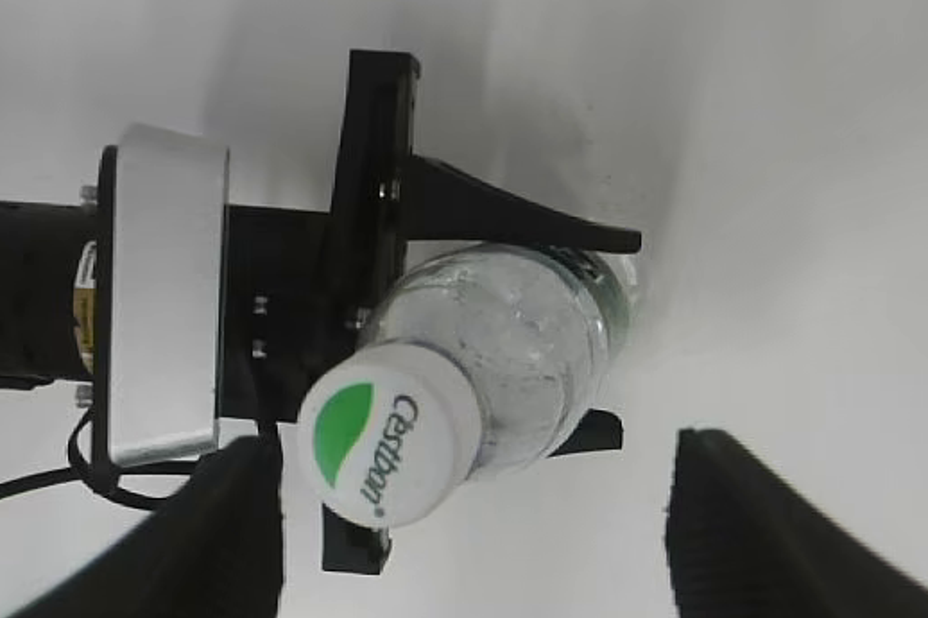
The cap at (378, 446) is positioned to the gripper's left.
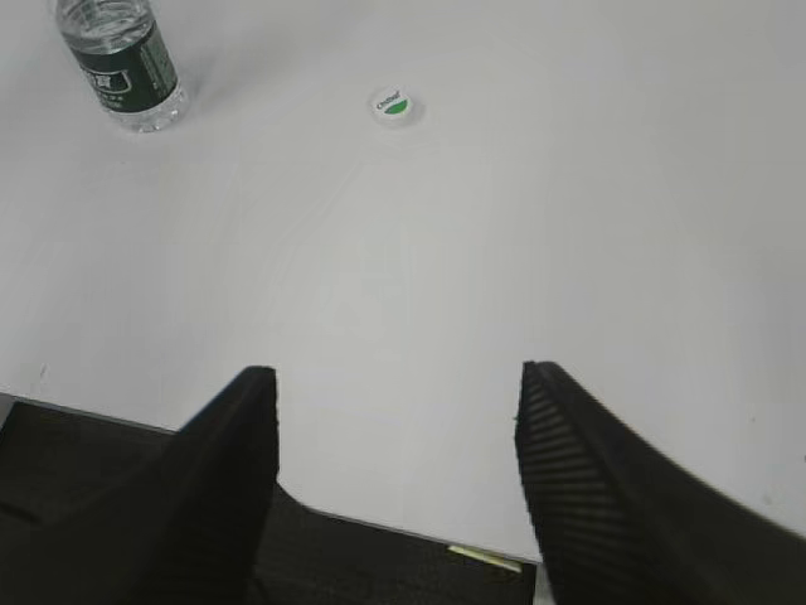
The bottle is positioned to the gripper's left.
